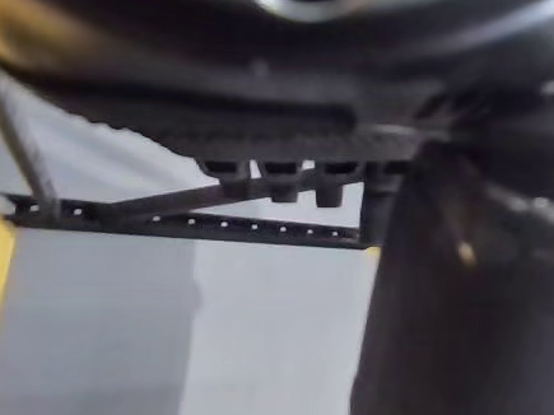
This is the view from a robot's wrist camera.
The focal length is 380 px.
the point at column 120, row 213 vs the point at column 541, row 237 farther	the point at column 120, row 213
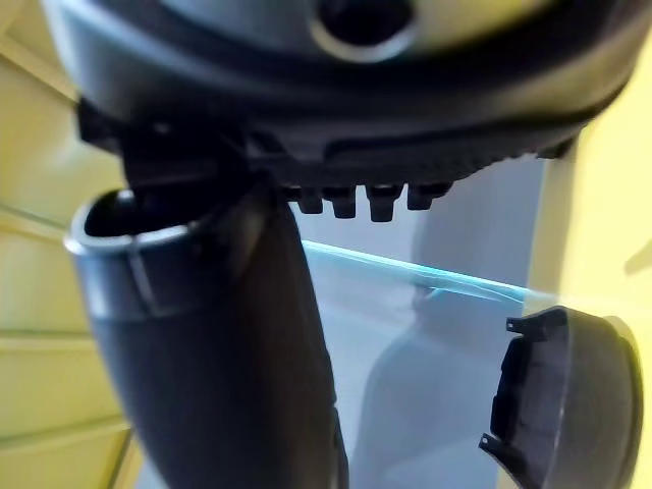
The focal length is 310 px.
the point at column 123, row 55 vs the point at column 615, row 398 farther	the point at column 615, row 398
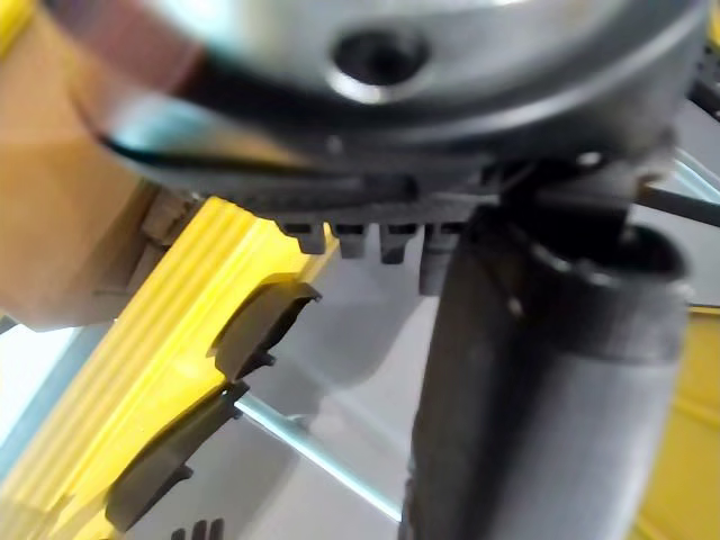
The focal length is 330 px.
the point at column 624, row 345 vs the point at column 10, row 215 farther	the point at column 10, row 215
